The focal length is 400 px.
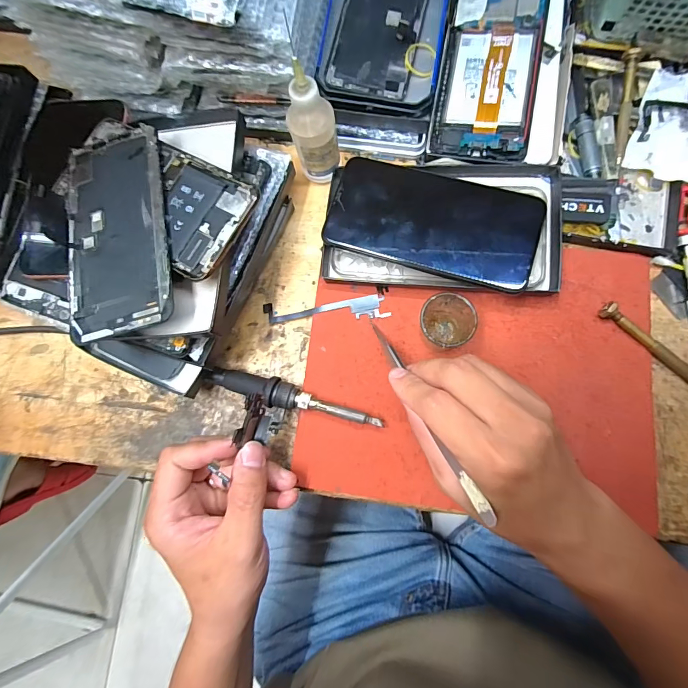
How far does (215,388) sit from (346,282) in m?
0.134

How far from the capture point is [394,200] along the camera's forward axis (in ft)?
0.965

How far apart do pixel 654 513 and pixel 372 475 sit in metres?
0.192

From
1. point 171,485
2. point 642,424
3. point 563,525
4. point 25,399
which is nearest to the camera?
point 563,525

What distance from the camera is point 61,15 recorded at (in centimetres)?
25.5

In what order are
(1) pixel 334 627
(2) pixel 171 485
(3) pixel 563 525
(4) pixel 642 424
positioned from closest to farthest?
(3) pixel 563 525 → (2) pixel 171 485 → (4) pixel 642 424 → (1) pixel 334 627

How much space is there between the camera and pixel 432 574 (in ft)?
1.451

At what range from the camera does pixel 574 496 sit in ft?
0.775

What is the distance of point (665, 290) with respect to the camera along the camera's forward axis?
1.015 feet

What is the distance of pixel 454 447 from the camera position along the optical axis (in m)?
0.220

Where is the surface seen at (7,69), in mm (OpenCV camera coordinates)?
(-270, -221, 312)

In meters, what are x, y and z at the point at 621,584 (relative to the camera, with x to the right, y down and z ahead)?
(0.158, 0.136, 0.231)

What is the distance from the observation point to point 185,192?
270 mm

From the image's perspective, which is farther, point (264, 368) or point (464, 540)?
point (464, 540)

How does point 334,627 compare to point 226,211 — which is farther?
point 334,627

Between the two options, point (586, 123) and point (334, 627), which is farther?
point (334, 627)

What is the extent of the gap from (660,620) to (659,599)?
0.034 ft

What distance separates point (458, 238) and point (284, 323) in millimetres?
150

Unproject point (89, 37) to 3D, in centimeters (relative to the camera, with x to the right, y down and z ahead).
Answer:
(-17.5, -21.1, 26.5)

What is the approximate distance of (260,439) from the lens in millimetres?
279

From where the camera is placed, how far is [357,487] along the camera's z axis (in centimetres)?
29.5

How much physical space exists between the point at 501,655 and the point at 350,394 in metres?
0.234

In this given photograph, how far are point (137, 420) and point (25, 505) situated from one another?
0.744m
